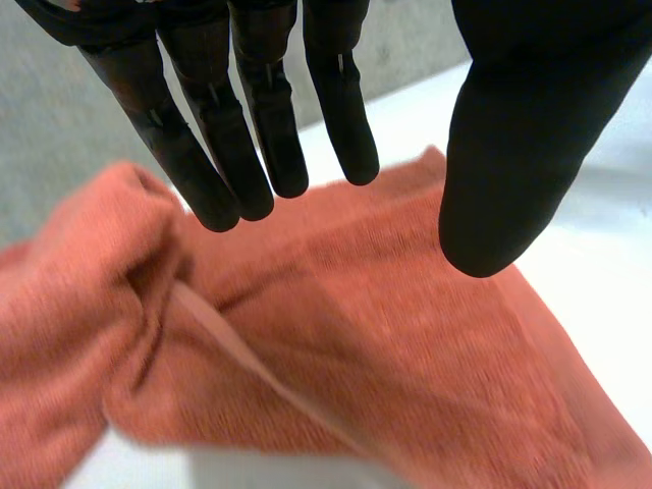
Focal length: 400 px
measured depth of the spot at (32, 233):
23.5 in
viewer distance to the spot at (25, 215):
22.8 in
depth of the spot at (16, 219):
22.7 in
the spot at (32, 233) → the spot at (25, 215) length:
1.3 in
